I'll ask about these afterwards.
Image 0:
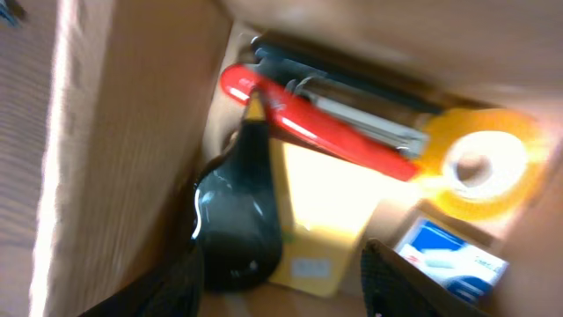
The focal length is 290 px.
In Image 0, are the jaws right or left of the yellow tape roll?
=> left
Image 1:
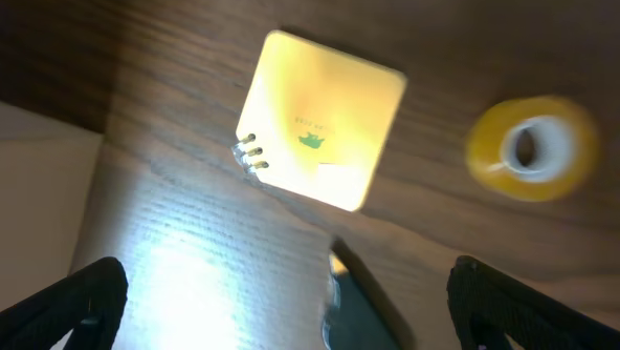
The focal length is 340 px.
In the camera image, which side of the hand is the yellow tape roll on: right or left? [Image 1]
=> right
